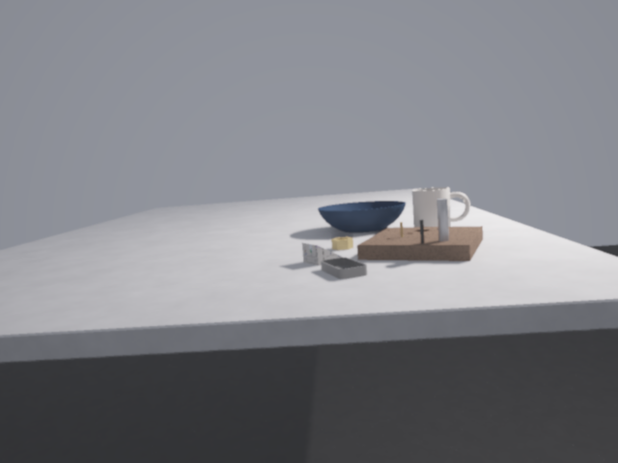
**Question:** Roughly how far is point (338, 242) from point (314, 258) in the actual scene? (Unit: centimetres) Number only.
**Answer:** 11

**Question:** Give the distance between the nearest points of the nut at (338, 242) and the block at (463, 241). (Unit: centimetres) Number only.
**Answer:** 4

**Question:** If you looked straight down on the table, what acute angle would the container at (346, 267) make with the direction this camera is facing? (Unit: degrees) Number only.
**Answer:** 20

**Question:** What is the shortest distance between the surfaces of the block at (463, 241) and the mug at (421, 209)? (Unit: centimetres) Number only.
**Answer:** 7

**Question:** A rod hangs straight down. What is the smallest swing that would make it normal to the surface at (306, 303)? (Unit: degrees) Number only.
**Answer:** 0

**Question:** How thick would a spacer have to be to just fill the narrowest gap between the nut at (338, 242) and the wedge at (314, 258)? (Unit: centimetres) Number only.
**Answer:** 5

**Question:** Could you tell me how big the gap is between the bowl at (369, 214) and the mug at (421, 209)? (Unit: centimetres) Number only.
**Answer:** 2

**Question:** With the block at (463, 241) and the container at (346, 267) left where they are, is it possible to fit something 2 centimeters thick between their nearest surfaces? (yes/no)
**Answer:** yes

